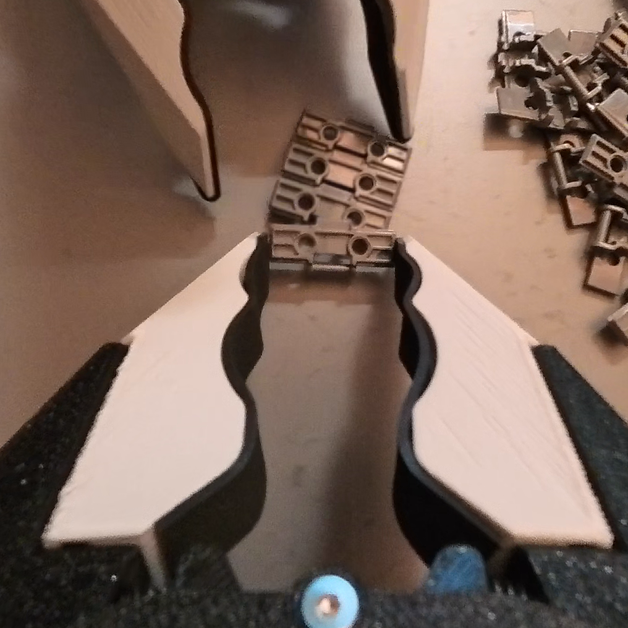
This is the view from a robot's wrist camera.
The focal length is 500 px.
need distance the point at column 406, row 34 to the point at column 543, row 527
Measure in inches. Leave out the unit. 4.9
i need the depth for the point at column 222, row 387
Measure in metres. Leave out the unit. 0.086
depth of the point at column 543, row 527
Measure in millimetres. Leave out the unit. 63
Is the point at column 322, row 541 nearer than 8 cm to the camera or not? No.
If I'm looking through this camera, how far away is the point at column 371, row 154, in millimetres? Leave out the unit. 157
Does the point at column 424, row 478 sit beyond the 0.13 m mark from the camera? No.
